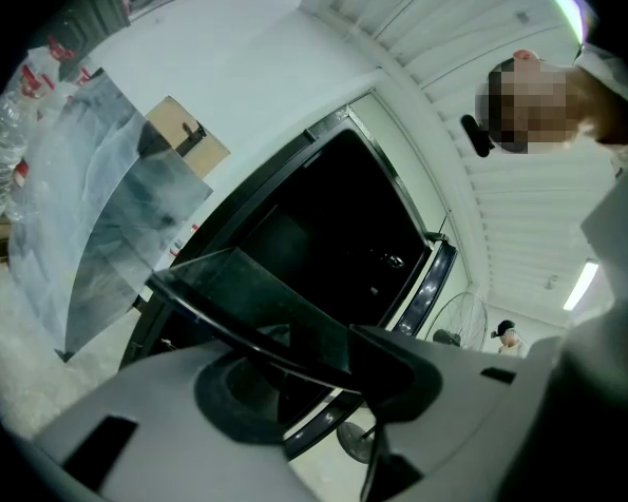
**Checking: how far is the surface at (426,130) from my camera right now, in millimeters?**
1185 millimeters

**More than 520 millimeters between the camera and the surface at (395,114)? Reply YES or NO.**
YES

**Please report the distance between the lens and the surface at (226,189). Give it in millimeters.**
701 millimeters

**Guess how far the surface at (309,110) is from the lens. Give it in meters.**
0.780 meters

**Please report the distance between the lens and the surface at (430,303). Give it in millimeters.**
267 millimeters

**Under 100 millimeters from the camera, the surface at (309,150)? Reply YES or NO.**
NO

